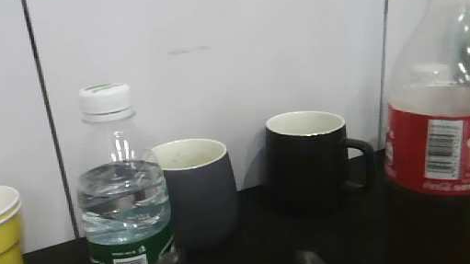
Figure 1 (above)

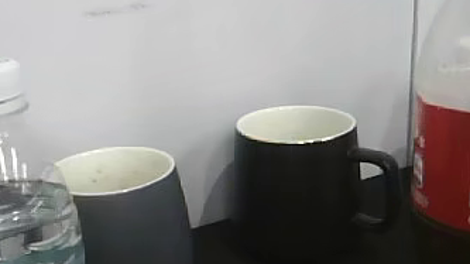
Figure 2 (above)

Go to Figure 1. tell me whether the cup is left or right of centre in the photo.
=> right
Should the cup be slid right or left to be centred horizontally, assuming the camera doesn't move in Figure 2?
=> right
